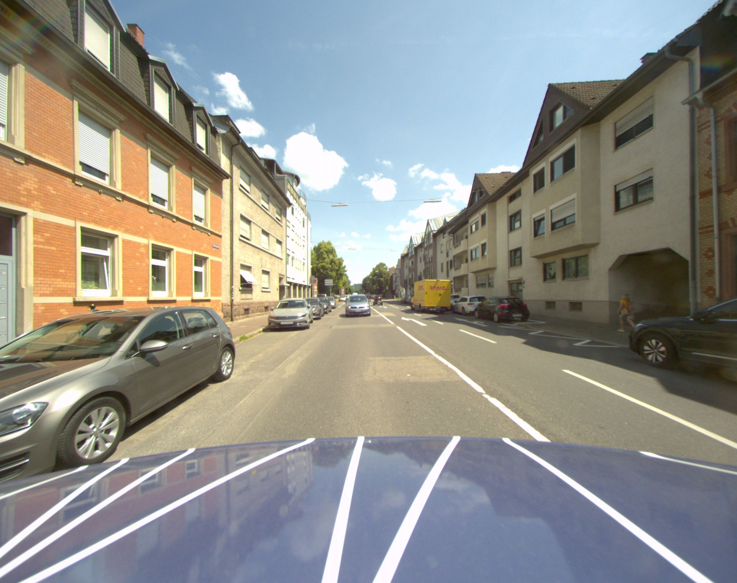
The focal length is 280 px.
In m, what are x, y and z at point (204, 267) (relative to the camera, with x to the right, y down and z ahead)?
(-7.71, -1.13, 13.07)

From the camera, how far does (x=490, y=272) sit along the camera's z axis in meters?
25.7

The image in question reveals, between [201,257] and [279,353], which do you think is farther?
[201,257]

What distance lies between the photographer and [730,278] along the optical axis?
875 cm

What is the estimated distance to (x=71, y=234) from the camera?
7.11 m

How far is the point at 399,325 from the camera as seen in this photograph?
16174 mm

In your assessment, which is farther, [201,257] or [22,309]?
[201,257]

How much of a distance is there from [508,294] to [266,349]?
19951 mm

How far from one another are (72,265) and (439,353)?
10115 mm

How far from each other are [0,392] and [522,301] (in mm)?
23105

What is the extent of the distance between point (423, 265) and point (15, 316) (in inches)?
1972

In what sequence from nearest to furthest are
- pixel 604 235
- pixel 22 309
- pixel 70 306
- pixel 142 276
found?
pixel 22 309 → pixel 70 306 → pixel 142 276 → pixel 604 235

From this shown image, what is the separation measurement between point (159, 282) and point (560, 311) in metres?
20.0

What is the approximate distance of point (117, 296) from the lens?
8353mm

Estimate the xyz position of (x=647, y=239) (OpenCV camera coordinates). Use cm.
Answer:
(1086, -202, 1133)

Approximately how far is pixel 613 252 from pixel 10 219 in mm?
19784

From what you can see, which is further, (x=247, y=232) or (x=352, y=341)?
(x=247, y=232)

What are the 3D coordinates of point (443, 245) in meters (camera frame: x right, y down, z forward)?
(10.99, -6.69, 42.01)

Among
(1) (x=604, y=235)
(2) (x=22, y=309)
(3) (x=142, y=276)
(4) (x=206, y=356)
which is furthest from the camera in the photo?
(1) (x=604, y=235)

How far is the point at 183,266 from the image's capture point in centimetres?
1141

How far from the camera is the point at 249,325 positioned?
14796 mm

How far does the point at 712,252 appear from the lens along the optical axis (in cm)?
915

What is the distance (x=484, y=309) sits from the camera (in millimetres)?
17436
